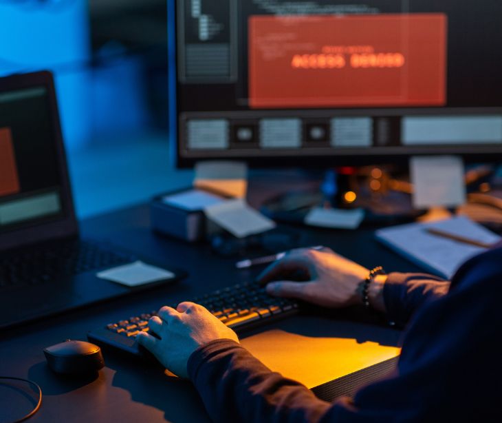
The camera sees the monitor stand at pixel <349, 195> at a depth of 2.05 metres.
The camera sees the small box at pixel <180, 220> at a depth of 1.90 metres.
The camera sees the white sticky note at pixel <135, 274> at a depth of 1.70 metres.
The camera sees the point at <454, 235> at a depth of 1.87 metres.
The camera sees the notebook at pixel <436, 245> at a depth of 1.83 metres.
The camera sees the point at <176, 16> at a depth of 1.90 metres.
